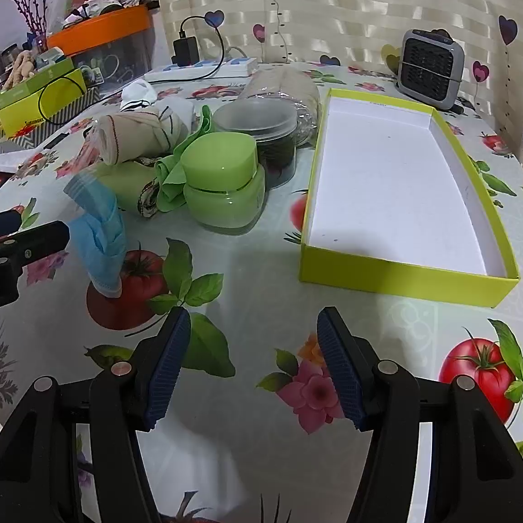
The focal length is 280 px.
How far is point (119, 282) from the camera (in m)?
0.170
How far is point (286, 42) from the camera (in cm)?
51.0
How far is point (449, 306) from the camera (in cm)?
14.7
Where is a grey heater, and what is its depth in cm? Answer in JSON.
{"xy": [431, 65], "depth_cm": 32.0}
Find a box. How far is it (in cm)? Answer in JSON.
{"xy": [54, 98], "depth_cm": 44.1}
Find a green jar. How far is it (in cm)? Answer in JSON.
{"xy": [224, 190], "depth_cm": 17.2}
